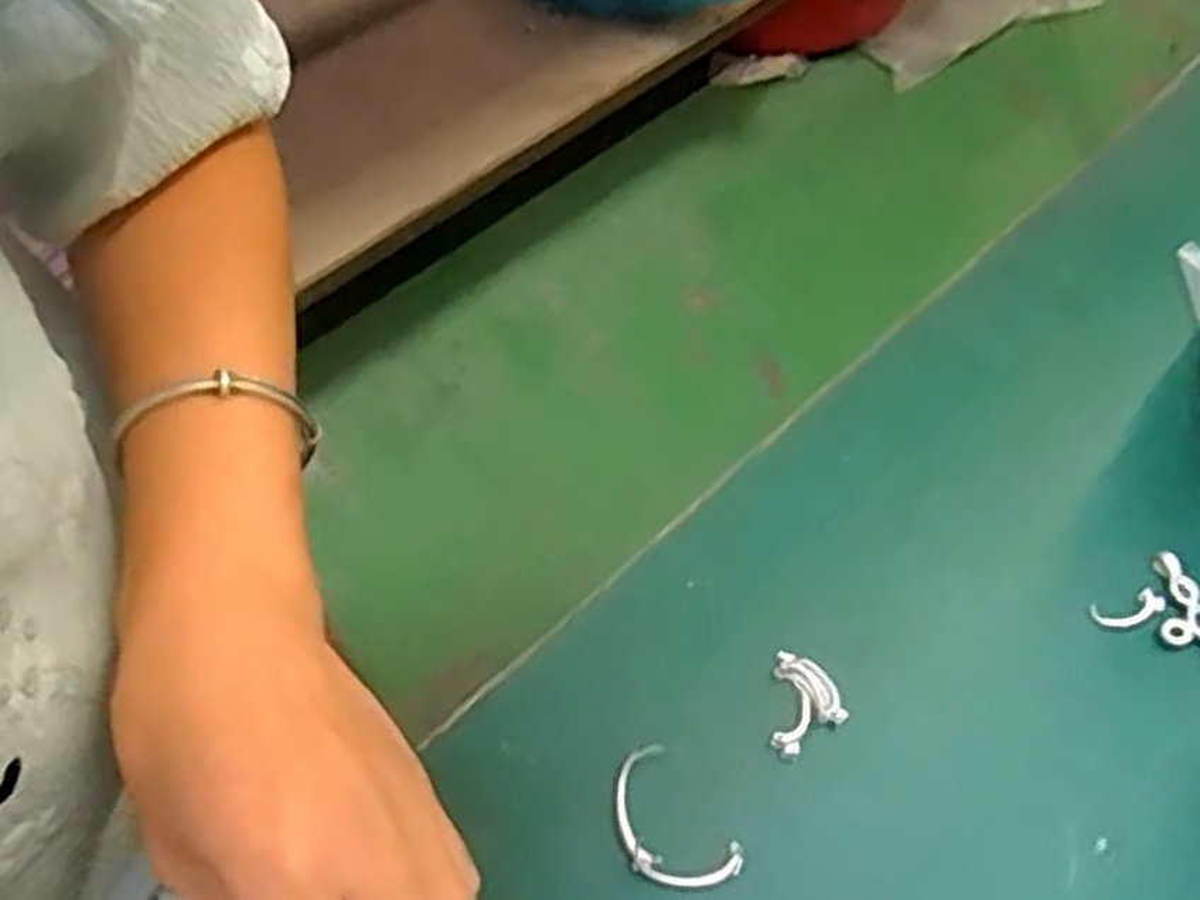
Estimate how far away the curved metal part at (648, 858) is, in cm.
30.1
